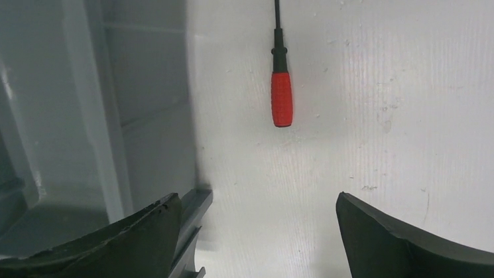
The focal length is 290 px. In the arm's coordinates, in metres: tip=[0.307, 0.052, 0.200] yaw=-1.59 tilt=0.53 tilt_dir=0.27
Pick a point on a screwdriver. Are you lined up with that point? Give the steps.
Screwdriver: at (282, 96)
Spot straight below the gripper: (287, 120)
Offset right in the image ≈ -0.006 m
Offset up in the image ≈ 0.025 m
Image right, in the arm's axes = (cos(yaw), sin(yaw)) = (cos(-1.59), sin(-1.59)) = (-0.019, -1.000)
Image up, in the arm's axes = (-sin(yaw), cos(yaw)) = (1.000, -0.019)
Move = offset right × image right + offset up × image up = -0.006 × (-0.019, -1.000) + 0.025 × (1.000, -0.019) = (0.025, 0.006) m
Goal = tip + move = (0.307, 0.052) + (0.025, 0.006) = (0.332, 0.058) m
Length of the move = √(0.025² + 0.006²) = 0.026 m
Lined up (within 0.02 m)? 0.026 ≥ 0.02, so no
